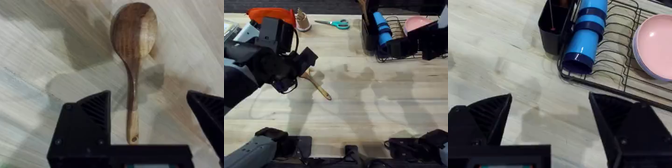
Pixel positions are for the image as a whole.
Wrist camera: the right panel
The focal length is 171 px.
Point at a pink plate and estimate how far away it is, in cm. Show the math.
Position in the image: (665, 46)
Edges: (663, 14), (663, 80)
Size in pixels = 80 - 14 = 66 px
Physical size ≈ 17.8 cm
Distance from the camera = focal length * physical size / size in pixels = 171 * 17.8 / 66 = 46.1 cm
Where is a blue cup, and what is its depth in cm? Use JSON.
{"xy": [583, 34], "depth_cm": 39.8}
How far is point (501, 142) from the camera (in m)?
0.420
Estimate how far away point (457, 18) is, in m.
0.475
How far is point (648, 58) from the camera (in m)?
0.454
